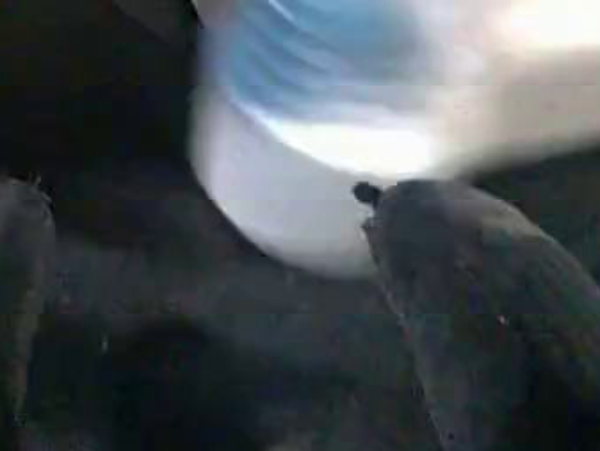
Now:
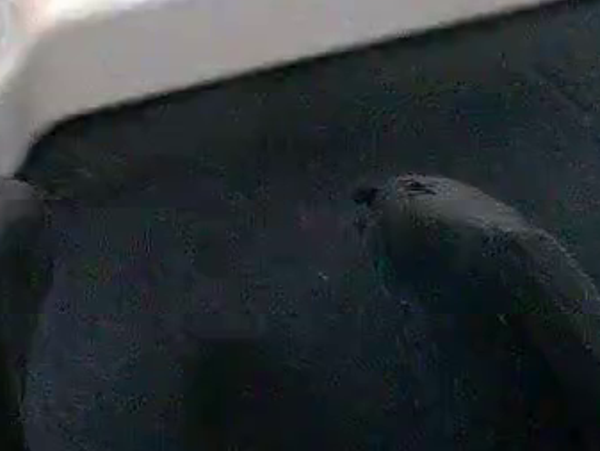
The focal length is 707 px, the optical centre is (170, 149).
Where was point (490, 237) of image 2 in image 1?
on the gripper
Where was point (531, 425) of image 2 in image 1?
on the gripper
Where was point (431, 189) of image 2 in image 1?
on the gripper
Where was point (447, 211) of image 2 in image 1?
on the gripper
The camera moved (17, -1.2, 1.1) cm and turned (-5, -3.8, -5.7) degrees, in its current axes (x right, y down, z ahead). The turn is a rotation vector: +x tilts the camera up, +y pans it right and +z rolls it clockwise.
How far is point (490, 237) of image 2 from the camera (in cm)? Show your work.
Same point in image 1: it moves with the camera, so can't triangulate
Depth ~ 8.1 cm
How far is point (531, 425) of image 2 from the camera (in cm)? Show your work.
Same point in image 1: it moves with the camera, so can't triangulate
Depth ~ 7.2 cm
